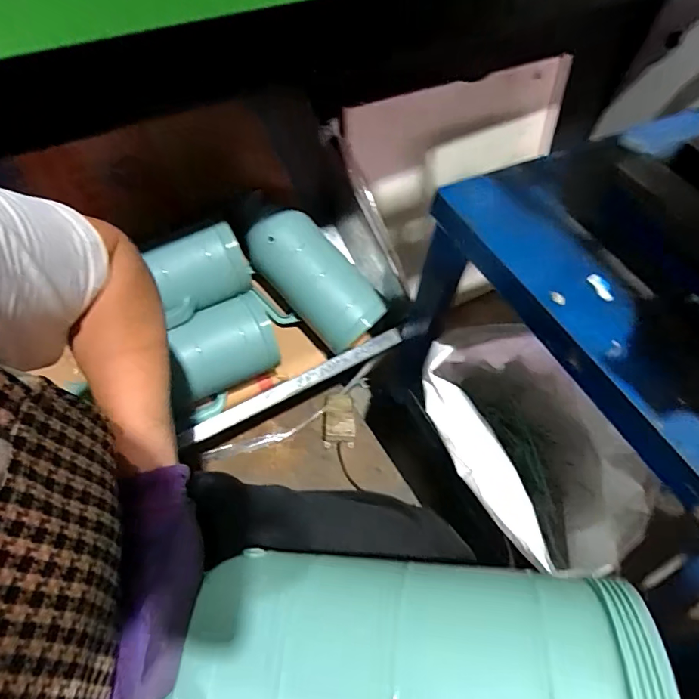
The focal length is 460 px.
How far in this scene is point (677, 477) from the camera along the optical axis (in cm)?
44.4

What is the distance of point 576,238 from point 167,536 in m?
0.561

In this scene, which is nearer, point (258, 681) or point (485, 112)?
point (258, 681)

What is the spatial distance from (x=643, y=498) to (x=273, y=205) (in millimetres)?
784

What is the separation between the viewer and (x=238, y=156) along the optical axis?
3.191 ft

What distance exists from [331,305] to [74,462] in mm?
694

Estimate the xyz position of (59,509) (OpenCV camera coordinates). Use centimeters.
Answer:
(-15.9, 8.8, 24.4)

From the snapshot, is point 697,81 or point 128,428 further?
point 697,81

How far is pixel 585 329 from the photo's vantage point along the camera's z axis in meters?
0.507

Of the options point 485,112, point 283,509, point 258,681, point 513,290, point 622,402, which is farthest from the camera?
point 485,112

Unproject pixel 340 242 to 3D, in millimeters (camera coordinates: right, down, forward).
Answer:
(-23, -254, 1123)

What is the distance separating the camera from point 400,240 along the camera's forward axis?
1110mm

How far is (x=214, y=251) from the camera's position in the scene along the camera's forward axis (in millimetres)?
835

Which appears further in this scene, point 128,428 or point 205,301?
point 205,301

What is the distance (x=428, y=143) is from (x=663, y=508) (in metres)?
0.983

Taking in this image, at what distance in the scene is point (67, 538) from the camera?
0.242 meters

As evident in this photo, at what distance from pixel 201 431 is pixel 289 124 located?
0.678 meters

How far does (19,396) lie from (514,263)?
1.646 feet

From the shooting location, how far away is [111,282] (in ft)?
1.258

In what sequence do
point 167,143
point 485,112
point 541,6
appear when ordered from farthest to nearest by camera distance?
point 485,112, point 167,143, point 541,6

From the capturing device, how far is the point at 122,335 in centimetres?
38.5

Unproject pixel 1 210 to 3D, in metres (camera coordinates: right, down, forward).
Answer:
(-0.222, -0.088, 0.291)

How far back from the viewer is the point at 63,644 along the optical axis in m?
0.224
